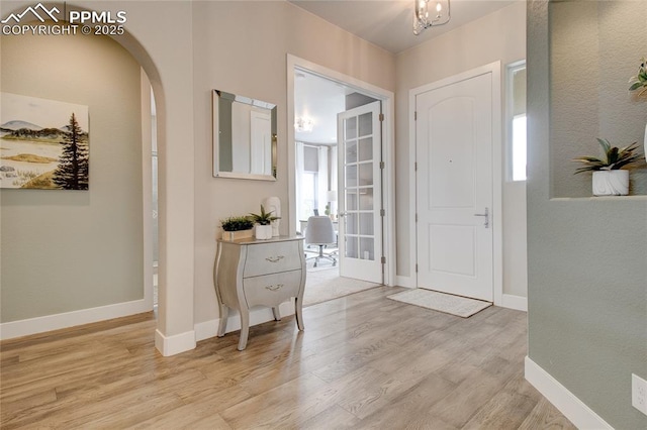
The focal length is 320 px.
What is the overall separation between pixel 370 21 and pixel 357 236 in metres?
2.67

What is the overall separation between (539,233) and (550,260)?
17 centimetres

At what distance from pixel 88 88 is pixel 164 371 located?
2634 mm

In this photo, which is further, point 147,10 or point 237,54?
point 237,54

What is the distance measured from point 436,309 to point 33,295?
362 centimetres

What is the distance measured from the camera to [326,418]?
5.16ft

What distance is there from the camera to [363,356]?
223 centimetres

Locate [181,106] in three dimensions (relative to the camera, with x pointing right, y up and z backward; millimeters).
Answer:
(-1030, 788, -2346)

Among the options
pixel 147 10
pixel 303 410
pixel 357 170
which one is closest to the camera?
pixel 303 410

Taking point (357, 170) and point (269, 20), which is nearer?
point (269, 20)

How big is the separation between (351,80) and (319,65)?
1.55 feet

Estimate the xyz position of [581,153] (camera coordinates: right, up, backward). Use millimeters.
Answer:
(1395, 330, -1746)

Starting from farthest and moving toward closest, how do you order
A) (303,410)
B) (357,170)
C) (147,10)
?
(357,170) → (147,10) → (303,410)

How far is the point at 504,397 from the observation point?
1738mm

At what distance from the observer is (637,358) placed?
125cm

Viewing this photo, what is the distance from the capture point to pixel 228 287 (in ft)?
8.05

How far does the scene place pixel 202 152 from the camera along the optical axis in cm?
257

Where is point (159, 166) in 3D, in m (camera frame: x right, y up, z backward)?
(-1.18, 0.35, -2.32)

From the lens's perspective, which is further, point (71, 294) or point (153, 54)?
point (71, 294)

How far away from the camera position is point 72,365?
2129 millimetres

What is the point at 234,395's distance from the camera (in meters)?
1.77

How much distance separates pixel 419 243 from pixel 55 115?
3941 millimetres

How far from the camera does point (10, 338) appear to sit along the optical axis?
259 centimetres
